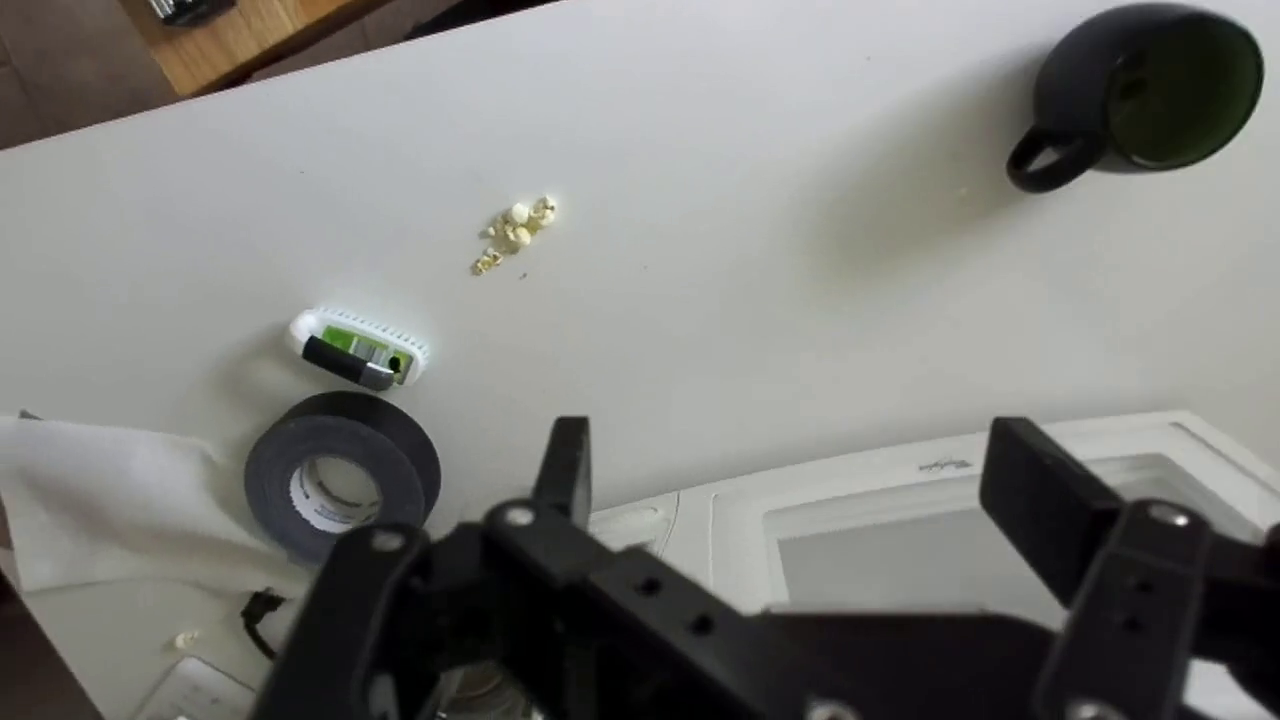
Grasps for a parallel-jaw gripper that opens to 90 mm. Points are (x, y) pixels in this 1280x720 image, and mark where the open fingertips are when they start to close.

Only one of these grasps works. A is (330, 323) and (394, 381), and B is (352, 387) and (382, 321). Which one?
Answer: B

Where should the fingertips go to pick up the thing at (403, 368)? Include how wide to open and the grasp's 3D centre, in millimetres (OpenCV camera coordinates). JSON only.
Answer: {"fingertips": [[326, 375], [367, 313]], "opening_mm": 68, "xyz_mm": [-236, -14, 584]}

